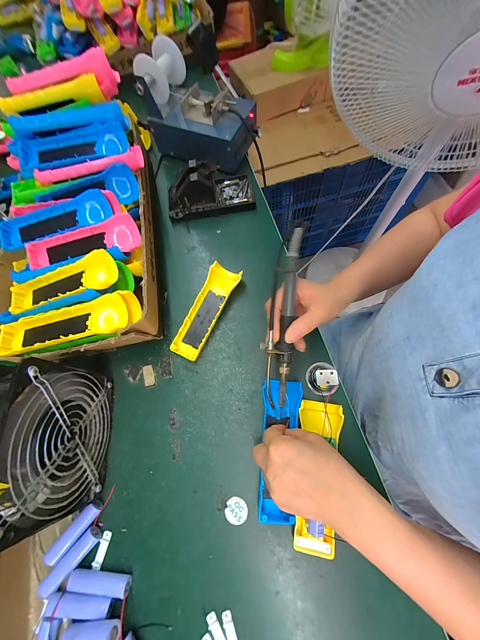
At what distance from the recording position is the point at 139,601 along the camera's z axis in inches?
10.50

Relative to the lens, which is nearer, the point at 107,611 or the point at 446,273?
the point at 446,273

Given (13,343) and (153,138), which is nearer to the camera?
(13,343)

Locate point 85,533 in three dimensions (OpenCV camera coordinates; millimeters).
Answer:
(-181, 250, 279)

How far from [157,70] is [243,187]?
218 millimetres

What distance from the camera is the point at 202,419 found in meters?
0.33

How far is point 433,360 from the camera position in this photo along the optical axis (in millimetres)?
190

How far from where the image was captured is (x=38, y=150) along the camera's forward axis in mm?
356

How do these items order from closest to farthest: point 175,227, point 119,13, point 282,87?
point 175,227 → point 119,13 → point 282,87

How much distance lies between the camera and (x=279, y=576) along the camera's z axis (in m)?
0.27

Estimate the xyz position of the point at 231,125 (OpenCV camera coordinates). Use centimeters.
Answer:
(-1.5, -33.6, 41.3)

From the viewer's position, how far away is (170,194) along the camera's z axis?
0.44m

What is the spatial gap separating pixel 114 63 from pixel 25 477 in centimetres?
83.3

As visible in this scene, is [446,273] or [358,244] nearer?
[446,273]

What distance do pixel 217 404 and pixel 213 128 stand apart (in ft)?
1.50

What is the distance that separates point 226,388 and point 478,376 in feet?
0.85

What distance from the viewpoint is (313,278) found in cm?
119.4

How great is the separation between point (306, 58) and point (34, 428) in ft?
3.54

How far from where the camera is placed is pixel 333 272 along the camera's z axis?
1191mm

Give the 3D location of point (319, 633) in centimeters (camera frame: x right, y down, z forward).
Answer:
(8.2, 32.6, 24.8)

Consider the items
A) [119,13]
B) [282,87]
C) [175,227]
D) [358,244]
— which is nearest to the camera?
[175,227]

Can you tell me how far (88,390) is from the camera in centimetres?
28.9

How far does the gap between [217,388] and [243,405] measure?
0.04 m
